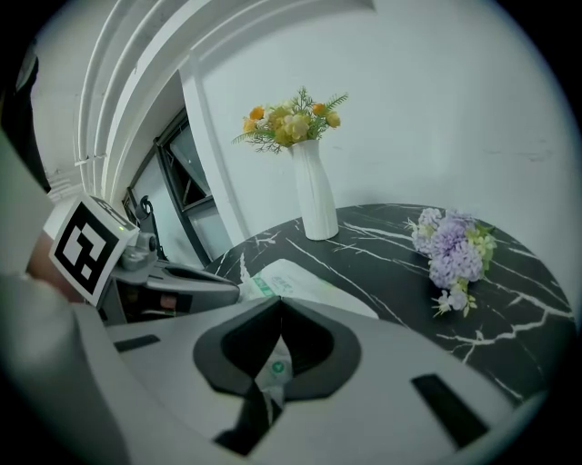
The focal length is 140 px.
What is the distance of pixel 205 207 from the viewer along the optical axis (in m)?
1.203

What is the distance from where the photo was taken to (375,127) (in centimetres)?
37.5

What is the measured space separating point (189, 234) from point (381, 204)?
5.705ft

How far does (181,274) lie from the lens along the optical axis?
0.471 feet

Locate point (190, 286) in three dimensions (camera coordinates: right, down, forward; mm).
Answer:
(-93, 53, 114)

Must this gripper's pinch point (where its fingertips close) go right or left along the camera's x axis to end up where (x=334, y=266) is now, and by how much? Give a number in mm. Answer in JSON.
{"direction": "right", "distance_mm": 97}

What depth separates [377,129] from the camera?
373mm

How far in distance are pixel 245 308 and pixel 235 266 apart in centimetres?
28.3

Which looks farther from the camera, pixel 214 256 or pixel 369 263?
pixel 214 256

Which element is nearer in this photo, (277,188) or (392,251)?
(392,251)

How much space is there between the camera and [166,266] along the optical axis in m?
0.134

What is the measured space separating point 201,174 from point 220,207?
843mm

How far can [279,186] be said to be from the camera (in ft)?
1.983

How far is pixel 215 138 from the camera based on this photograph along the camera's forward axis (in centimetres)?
58.4

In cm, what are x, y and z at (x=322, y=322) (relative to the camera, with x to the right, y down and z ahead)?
(2.1, 5.1, 6.8)

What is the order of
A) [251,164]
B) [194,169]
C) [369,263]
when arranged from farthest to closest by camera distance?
[194,169] → [251,164] → [369,263]

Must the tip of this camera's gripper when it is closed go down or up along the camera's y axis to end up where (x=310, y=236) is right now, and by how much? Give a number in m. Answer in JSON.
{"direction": "up", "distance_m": 0.043}

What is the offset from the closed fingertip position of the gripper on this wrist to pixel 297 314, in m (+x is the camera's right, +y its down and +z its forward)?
(0.015, 0.002, -0.023)

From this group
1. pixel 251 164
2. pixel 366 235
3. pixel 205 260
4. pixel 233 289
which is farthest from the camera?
pixel 205 260

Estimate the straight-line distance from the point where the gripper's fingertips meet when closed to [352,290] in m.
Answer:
0.132

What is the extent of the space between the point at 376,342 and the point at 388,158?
593 mm

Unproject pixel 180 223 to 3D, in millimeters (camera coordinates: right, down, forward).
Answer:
(-1303, -112, 1465)

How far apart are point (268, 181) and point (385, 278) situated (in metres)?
0.578

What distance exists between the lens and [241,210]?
0.732 m

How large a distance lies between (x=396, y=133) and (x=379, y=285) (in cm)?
54.4

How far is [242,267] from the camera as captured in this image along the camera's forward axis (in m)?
0.332

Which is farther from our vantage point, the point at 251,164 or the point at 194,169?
the point at 194,169
